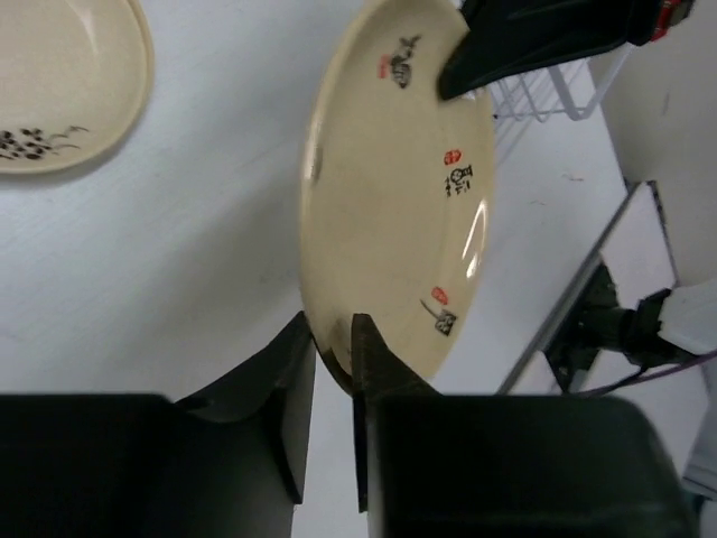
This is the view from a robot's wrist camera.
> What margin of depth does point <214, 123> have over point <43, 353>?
2 inches.
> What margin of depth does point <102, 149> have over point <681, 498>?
9 inches.
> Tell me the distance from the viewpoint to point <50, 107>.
10 inches.
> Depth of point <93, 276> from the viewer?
11 inches.
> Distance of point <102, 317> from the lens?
11 inches.
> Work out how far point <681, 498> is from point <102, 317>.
13 inches.
